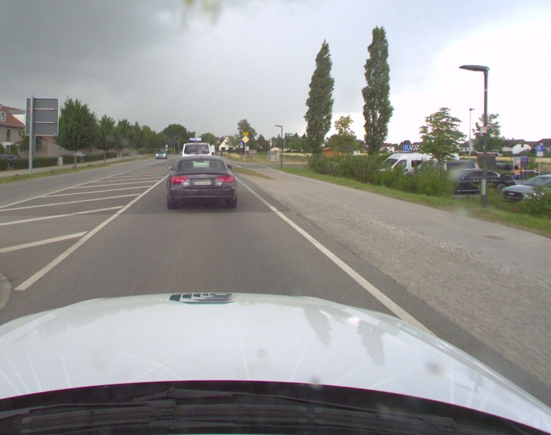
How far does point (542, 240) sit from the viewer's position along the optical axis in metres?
8.74

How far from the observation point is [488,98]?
11751mm

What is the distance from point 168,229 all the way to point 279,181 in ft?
45.1

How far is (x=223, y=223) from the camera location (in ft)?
26.1

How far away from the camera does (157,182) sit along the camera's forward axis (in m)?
17.6

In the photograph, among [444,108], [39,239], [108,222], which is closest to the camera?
[39,239]

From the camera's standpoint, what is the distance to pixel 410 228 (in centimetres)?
901

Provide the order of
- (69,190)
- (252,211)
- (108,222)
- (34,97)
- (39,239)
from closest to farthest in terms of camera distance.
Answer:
(39,239) < (108,222) < (252,211) < (69,190) < (34,97)

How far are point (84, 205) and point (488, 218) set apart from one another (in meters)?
10.5

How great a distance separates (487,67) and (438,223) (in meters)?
4.94

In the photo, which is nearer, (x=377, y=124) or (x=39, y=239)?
(x=39, y=239)

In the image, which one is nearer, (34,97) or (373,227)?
(373,227)

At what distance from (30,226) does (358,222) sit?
7046 mm

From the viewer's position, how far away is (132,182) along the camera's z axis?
17319 mm

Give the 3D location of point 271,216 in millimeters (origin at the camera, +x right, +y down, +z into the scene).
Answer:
(-164, -27, 8851)

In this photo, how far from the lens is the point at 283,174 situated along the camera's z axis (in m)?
28.3

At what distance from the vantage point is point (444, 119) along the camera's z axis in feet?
71.6

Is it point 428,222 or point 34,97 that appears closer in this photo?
point 428,222

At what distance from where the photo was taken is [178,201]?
29.4 feet

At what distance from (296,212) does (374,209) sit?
9.32ft

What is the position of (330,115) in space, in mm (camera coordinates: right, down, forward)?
(6494, -12498, 48114)

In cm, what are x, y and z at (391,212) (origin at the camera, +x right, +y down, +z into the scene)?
(297, -22, 1130)

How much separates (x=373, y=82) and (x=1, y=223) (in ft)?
158
